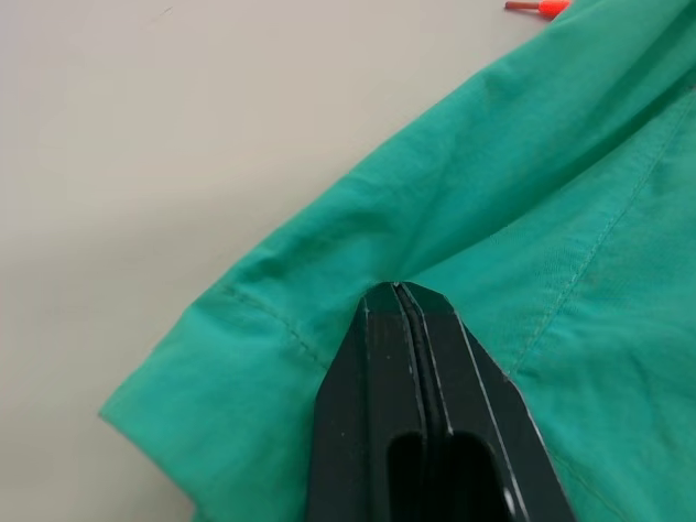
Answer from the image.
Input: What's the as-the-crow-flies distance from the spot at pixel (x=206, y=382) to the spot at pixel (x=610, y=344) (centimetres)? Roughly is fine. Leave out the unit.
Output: 8
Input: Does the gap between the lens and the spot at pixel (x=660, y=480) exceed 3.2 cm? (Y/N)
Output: Y
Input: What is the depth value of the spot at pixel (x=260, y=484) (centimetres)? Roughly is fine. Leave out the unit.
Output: 7
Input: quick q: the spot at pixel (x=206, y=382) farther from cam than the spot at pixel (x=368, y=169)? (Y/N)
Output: N
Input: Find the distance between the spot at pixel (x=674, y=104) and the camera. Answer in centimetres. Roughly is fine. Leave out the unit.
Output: 12
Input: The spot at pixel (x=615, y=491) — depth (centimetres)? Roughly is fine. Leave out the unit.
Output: 7
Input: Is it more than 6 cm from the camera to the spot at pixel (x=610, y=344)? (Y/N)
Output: Y
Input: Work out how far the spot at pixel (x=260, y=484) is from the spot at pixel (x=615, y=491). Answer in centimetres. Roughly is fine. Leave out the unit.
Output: 6
